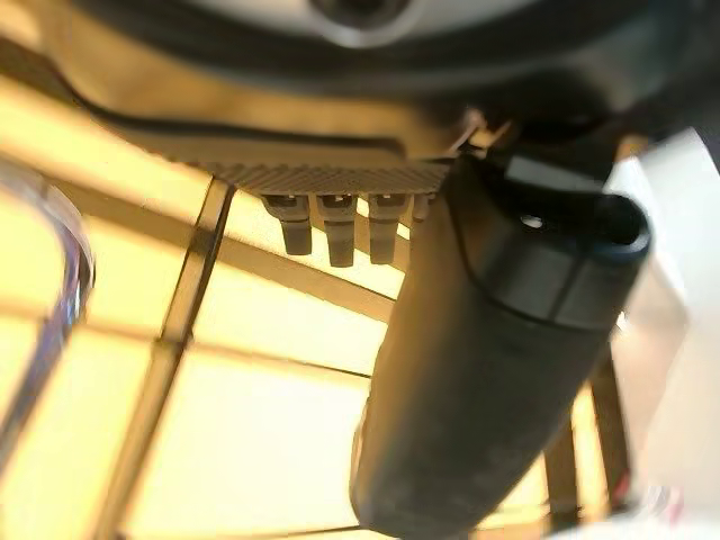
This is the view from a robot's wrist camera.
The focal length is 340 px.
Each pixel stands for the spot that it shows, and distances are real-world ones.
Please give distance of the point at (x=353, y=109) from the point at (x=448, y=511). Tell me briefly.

Best guess: 0.095 m.

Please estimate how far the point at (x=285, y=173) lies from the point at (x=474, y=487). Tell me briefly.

About 0.082 m.

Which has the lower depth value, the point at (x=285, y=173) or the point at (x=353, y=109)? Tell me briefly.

The nearer one is the point at (x=353, y=109).

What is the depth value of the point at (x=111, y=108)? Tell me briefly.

The camera is 0.048 m from the point at (x=111, y=108).

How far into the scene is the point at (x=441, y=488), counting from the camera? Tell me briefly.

The depth is 0.084 m.

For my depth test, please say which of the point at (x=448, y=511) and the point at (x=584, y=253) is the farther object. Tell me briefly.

The point at (x=448, y=511) is the more distant one.

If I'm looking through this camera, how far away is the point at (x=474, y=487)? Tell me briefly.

Its depth is about 0.081 m.

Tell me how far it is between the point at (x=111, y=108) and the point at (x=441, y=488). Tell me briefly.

approx 0.098 m

